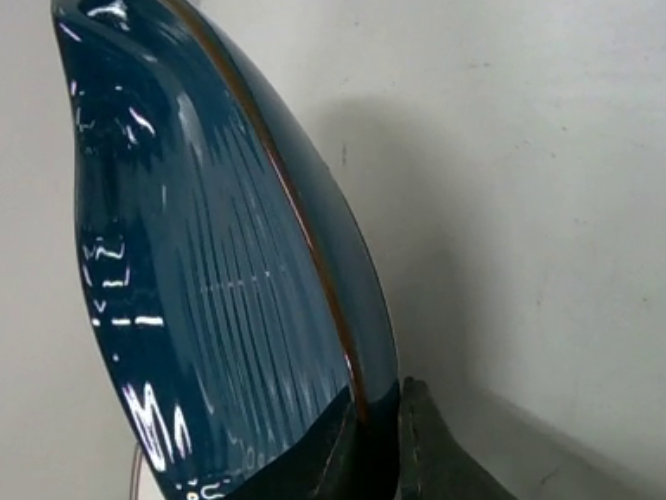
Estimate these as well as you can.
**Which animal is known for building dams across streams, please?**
The beaver

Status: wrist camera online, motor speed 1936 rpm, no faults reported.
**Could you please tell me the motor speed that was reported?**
The reported motor speed is 1936 rpm.

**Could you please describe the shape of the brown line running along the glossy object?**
A long, gentle curve

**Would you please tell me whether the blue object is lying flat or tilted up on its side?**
It is tilted up on its side.

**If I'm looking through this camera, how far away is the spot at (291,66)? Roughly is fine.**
31 centimeters

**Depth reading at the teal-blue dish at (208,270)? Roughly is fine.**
18 centimeters

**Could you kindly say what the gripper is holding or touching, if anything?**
The gripper's dark fingers are holding the rim of a glossy blue dish.

